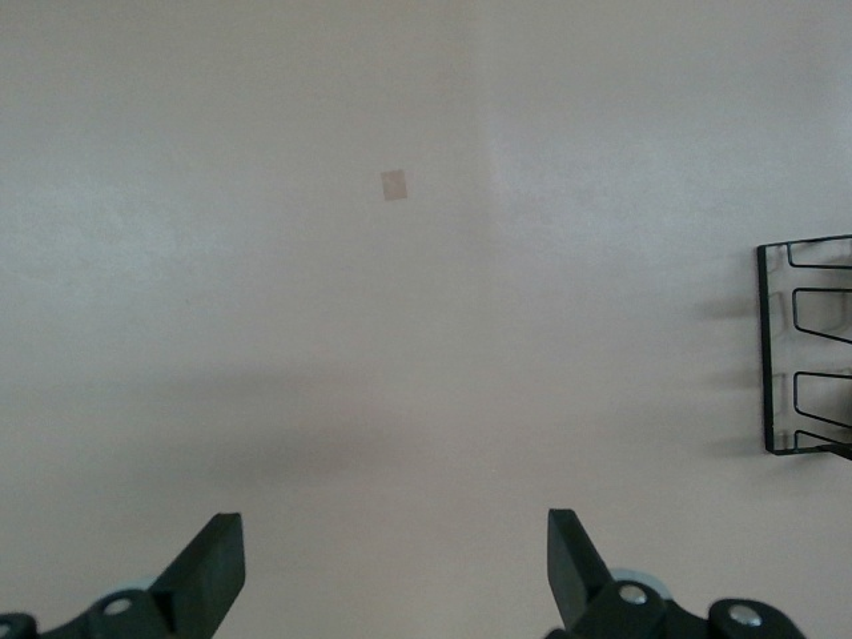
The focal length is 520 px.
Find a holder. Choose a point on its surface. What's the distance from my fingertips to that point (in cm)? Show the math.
Where the fingertips would meet: at (397, 520), depth ≈ 16.4 cm
Holder: at (802, 345), depth ≈ 54.5 cm
Forward = object depth - fingertip depth = 54.5 - 16.4 = 38.1 cm
Right of the fingertips ≈ 40.7 cm
Down from the fingertips ≈ -4.1 cm
Distance = sqrt(forward^2 + right^2 + down^2) = sqrt(38.1^2 + 40.7^2 + (-4.1)^2) = 55.9 cm
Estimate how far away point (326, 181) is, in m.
0.537
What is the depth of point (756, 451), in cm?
55.6
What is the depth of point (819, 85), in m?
0.524
